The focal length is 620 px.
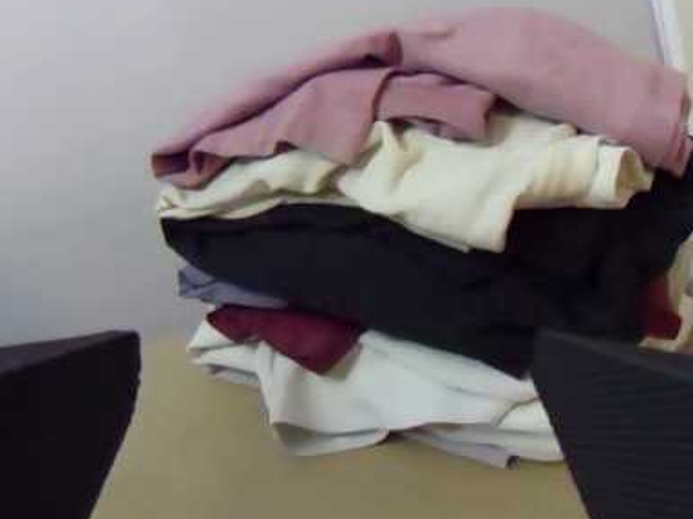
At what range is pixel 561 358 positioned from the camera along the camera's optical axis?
0.097 meters

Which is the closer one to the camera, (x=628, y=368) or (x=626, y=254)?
(x=628, y=368)

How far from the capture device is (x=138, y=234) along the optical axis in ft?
2.054

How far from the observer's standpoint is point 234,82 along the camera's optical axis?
599 millimetres

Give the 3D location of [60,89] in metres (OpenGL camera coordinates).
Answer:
(-0.294, 0.168, -0.571)

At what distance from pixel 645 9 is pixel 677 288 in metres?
0.506

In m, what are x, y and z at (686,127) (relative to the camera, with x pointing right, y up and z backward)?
(0.163, 0.059, -0.261)

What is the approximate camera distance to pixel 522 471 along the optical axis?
0.286 metres

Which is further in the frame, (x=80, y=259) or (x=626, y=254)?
(x=80, y=259)

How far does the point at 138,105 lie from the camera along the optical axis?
590 mm

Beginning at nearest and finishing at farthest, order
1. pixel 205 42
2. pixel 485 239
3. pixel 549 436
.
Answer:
pixel 485 239 < pixel 549 436 < pixel 205 42

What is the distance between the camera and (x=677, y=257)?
0.279 metres

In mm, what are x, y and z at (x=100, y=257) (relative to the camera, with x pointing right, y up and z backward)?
(-261, -2, -626)

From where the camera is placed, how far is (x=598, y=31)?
2.108ft

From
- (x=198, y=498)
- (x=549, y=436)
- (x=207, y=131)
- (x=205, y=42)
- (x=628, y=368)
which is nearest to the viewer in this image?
(x=628, y=368)

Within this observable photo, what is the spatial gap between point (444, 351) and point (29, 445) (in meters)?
0.239

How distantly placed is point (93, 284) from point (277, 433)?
1.242ft

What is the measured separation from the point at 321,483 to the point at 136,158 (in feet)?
1.360

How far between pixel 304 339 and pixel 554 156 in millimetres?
191

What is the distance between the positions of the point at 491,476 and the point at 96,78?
0.519 meters

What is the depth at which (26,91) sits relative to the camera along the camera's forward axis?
1.854ft

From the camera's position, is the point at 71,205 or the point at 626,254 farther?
the point at 71,205

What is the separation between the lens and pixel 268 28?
0.588 metres
